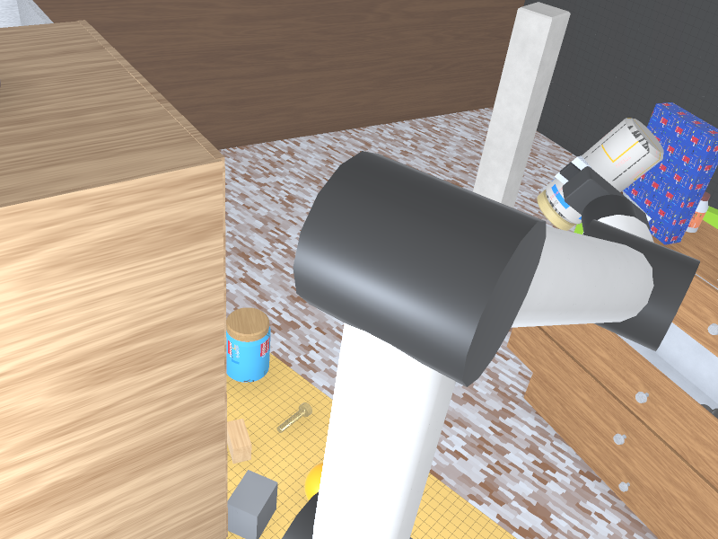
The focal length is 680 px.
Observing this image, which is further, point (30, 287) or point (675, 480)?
point (675, 480)

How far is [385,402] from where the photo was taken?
408mm

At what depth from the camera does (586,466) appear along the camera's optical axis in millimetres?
2119

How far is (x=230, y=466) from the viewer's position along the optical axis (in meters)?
0.88

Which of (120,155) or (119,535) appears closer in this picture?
(120,155)

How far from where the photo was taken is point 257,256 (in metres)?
2.79

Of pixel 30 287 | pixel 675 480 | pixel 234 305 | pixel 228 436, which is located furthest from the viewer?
pixel 234 305

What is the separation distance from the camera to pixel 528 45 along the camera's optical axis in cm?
164.2

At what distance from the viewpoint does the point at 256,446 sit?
908 mm

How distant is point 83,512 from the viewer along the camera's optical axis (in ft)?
2.04

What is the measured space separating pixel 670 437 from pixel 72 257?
151.4cm

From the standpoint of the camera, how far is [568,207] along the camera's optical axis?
864 millimetres

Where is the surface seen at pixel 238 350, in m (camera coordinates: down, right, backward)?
(0.114, -0.169, -0.951)

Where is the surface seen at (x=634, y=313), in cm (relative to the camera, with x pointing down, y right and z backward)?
(4.1, 26.2, -64.5)

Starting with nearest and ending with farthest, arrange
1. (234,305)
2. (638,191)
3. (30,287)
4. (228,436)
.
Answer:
(30,287), (228,436), (638,191), (234,305)

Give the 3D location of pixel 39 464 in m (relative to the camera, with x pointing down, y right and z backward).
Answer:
(0.160, -0.262, -0.556)

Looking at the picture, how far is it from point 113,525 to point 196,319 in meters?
0.24

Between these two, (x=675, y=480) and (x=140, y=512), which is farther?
(x=675, y=480)

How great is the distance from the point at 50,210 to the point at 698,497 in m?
1.59

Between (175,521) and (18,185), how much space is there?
42.2 cm

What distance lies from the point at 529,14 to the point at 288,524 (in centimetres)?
129.9

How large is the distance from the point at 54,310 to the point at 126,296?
5.2 centimetres

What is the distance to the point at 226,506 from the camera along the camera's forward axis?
762 mm
